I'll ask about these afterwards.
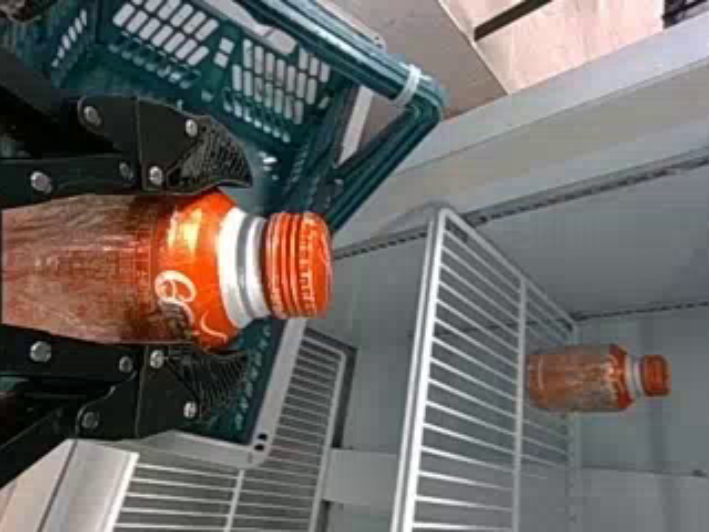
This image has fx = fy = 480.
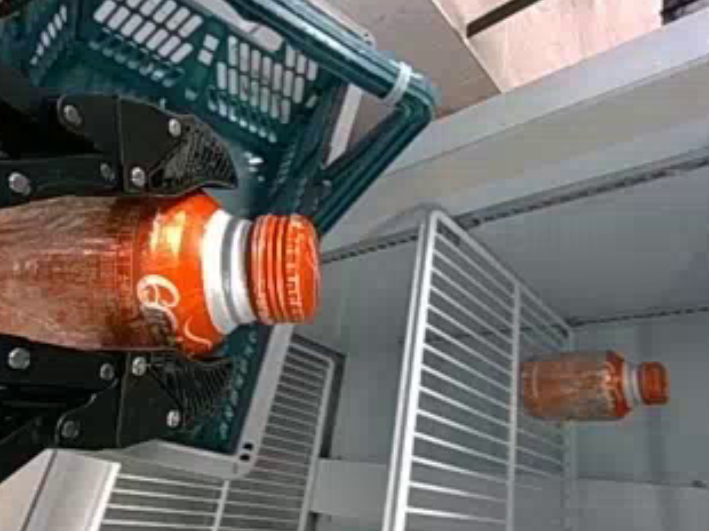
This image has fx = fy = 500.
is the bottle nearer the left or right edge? right
